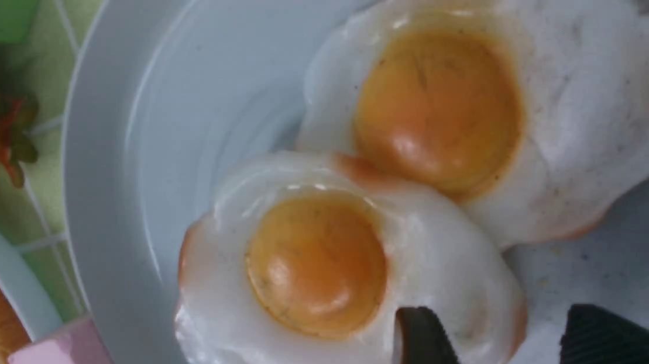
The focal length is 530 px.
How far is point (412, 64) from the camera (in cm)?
11.8
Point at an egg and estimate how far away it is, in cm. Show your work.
Position in the image: (328, 244)
Opposite edges: (179, 286), (519, 286)
Span in pixels = 519 − 179 = 340 px
Real span ≈ 8.8 cm
Depth = focal length × real span / span in pixels = 530 × 8.8 / 340 = 13.7 cm
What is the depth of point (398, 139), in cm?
12.3
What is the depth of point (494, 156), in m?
0.12
